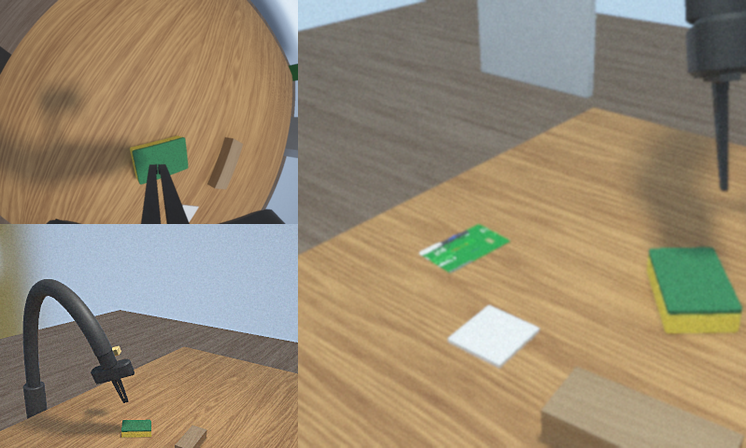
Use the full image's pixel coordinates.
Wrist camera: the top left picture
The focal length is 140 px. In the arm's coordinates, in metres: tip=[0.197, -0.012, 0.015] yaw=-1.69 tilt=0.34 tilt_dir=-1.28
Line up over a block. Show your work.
Block: pixel (225, 164)
Going straight down, the gripper lands at: (141, 151)
Offset right in the picture ~ 0.203 m
Offset up in the picture ~ -0.059 m
Picture right, in the arm's axes = (cos(yaw), sin(yaw)) = (cos(-1.69), sin(-1.69)) = (-0.119, -0.993)
Picture up, in the arm's axes = (-sin(yaw), cos(yaw)) = (0.993, -0.119)
Move = offset right * picture right + offset up * picture up = 0.203 * (-0.119, -0.993) + (-0.059) * (0.993, -0.119) = (-0.083, -0.195) m
Goal = tip + move = (0.197, -0.012) + (-0.083, -0.195) = (0.114, -0.207) m
Distance to move = sqrt((-0.083)**2 + (-0.195)**2) = 0.212 m
Already lined up (within 0.02 m)? 0.212 >= 0.02, so no
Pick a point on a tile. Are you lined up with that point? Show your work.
Tile: pixel (189, 210)
Going straight down, the gripper lands at: (141, 151)
Offset right in the picture ~ 0.130 m
Offset up in the picture ~ -0.185 m
Picture right, in the arm's axes = (cos(yaw), sin(yaw)) = (cos(-1.69), sin(-1.69)) = (-0.119, -0.993)
Picture up, in the arm's axes = (-sin(yaw), cos(yaw)) = (0.993, -0.119)
Move = offset right * picture right + offset up * picture up = 0.130 * (-0.119, -0.993) + (-0.185) * (0.993, -0.119) = (-0.199, -0.107) m
Goal = tip + move = (0.197, -0.012) + (-0.199, -0.107) = (-0.002, -0.119) m
Distance to move = sqrt((-0.199)**2 + (-0.107)**2) = 0.226 m
Lined up (within 0.02 m)? 0.226 >= 0.02, so no
